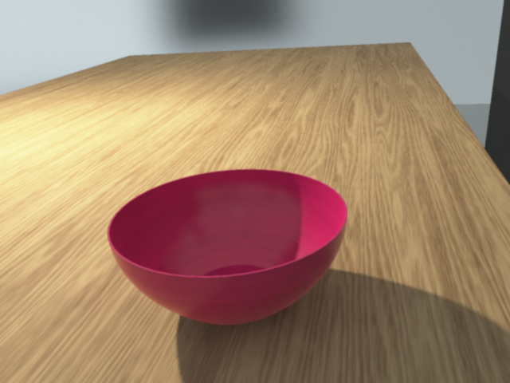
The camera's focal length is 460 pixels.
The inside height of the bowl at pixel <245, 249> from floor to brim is 2.5 inches.
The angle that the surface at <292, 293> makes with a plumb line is 27°.
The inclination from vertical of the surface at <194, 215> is 33°.
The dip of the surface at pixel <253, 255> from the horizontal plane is 39°.
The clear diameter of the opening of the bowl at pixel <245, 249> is 6.0 inches.
